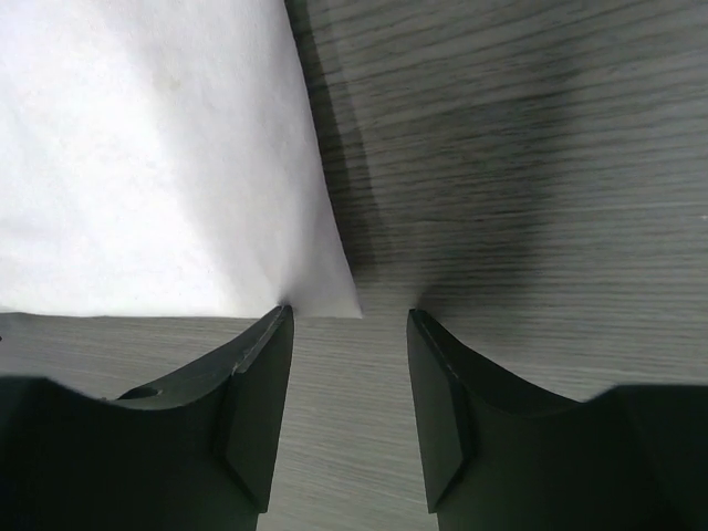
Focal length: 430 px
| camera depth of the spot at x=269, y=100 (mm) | 126 |
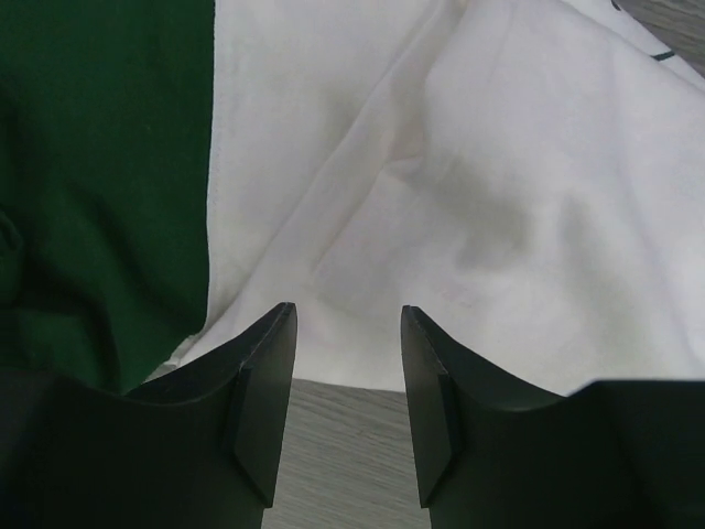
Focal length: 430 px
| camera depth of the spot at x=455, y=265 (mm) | 179 |
